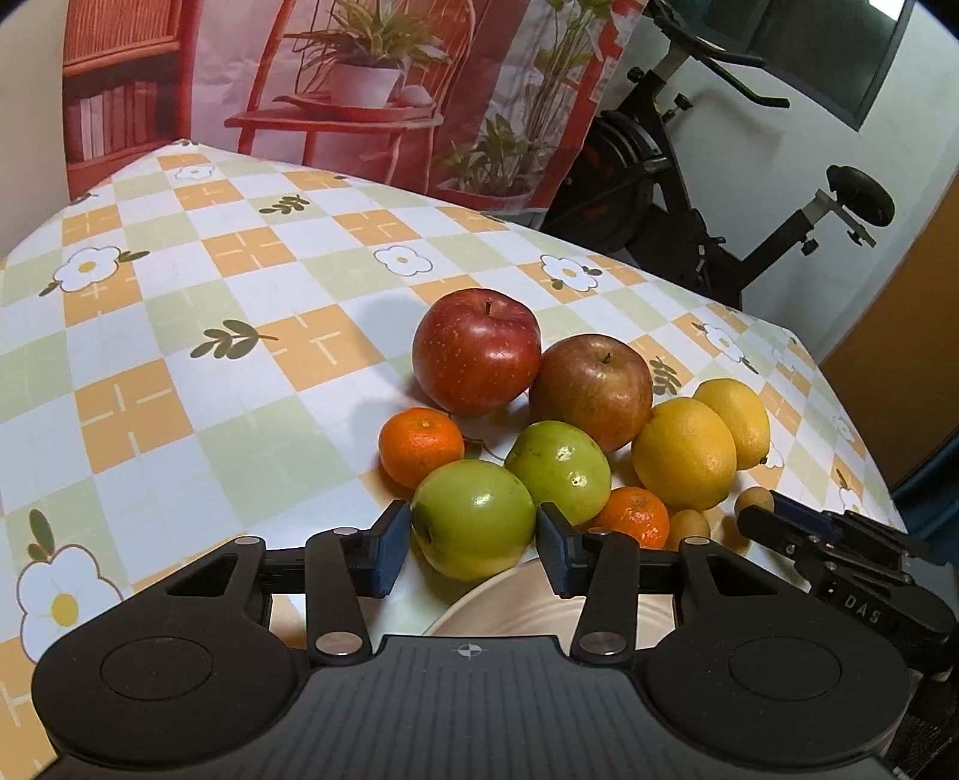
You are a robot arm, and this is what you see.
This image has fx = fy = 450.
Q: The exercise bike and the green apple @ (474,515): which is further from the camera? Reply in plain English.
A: That's the exercise bike.
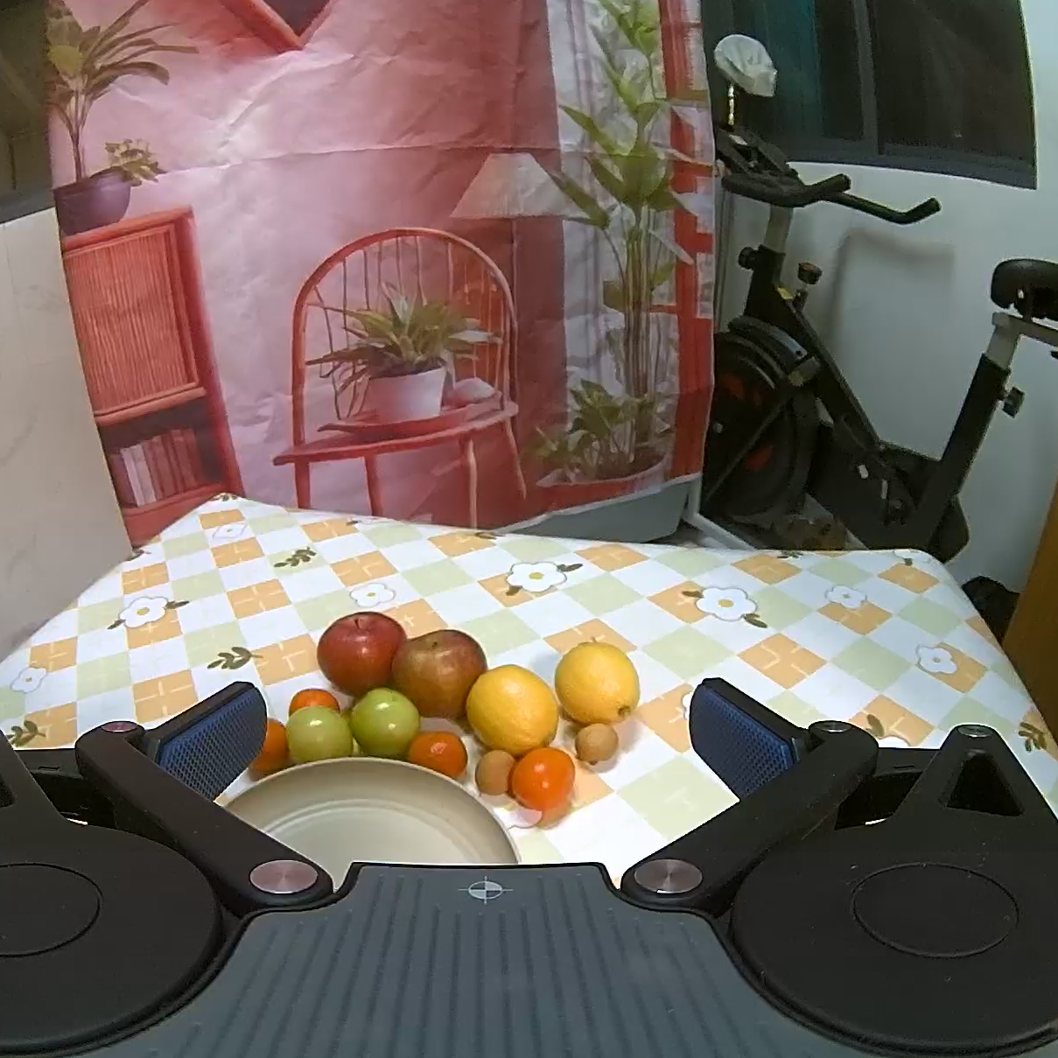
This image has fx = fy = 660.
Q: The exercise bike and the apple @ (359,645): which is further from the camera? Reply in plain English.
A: That's the exercise bike.
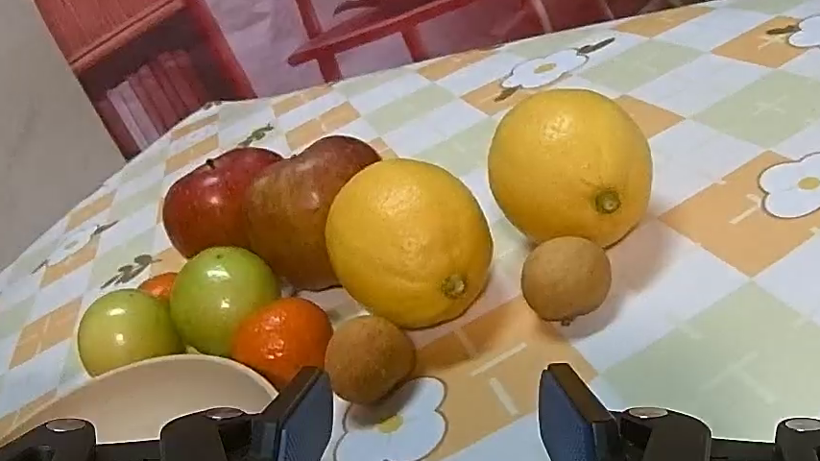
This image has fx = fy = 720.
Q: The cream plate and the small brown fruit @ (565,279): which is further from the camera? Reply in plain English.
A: That's the cream plate.
